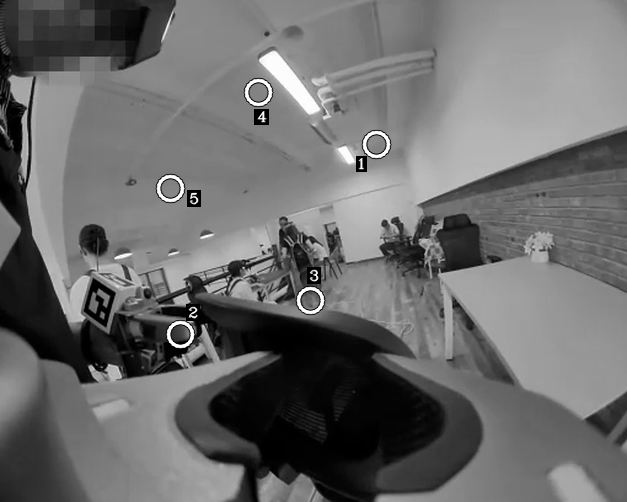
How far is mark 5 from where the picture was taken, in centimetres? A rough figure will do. 419
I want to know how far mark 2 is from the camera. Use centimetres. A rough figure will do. 20
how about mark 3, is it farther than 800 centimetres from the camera nope
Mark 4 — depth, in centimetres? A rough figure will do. 222
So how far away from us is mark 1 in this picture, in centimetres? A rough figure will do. 436
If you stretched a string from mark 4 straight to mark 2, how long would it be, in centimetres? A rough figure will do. 322
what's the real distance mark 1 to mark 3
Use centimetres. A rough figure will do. 425
